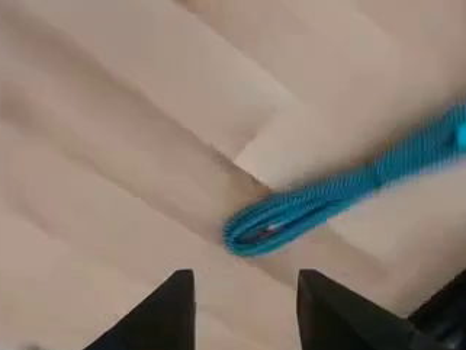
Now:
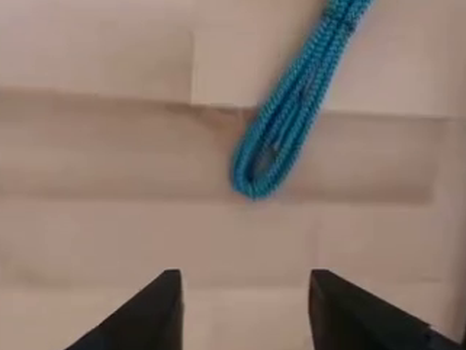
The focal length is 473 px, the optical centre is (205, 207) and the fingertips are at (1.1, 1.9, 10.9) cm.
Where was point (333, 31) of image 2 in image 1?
[364, 179]
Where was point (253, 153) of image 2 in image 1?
[254, 224]
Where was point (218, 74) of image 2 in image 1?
[266, 153]
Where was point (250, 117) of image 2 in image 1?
[266, 195]
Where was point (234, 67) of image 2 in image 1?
[280, 155]
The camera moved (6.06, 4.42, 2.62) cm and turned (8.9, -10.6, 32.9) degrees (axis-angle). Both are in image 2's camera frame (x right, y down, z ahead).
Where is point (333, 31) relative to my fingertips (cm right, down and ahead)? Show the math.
Match in image 1: (364, 179)
Lens distortion: small
Without the rotation = (364, 179) rotated by (-8.9, 10.6, -32.9) degrees = (438, 136)
Disparity in x = 438 − 333 = 105 px
Pixels from centre = 438 − 205 = 233 px
Depth = (focal length × move right − pixels from centre × move ahead) ÷ disparity = (473 × 6.06 − 233 × 2.62) ÷ 105 = (2866.38 − 610.46) ÷ 105 = 2255.92 ÷ 105 = 21.5 cm
Right of the camera = (x − centre x) × depth ÷ focal length = (333 − 205) × 21.5 ÷ 473 = 5.8 cm
Down from the camera = (y − centre y) × depth ÷ focal length = (31 − 207) × 21.5 ÷ 473 = -8.0 cm
Offset = (right, down, depth) − fingertips = (5.8, -8.0, 21.5) − (1.1, 1.9, 10.9) = (4.7, -9.9, 10.6) cm
Between the fingers? no
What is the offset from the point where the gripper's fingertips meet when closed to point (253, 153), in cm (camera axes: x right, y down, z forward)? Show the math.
Match in image 1: (254, 224)
Lens distortion: small
Without the rotation = (254, 224) rotated by (-8.9, 10.6, -32.9) degrees = (364, 240)
Disparity in x = 364 − 253 = 111 px
Pixels from centre = 364 − 205 = 159 px
Depth = (focal length × move right − pixels from centre × move ahead) ÷ disparity = (473 × 6.06 − 159 × 2.62) ÷ 111 = (2866.38 − 416.58) ÷ 111 = 2449.8 ÷ 111 = 22.1 cm
Right of the camera = (x − centre x) × depth ÷ focal length = (253 − 205) × 22.1 ÷ 473 = 2.2 cm
Down from the camera = (y − centre y) × depth ÷ focal length = (153 − 207) × 22.1 ÷ 473 = -2.5 cm
Offset = (right, down, depth) − fingertips = (2.2, -2.5, 22.1) − (1.1, 1.9, 10.9) = (1.1, -4.4, 11.2) cm
Between the fingers? no
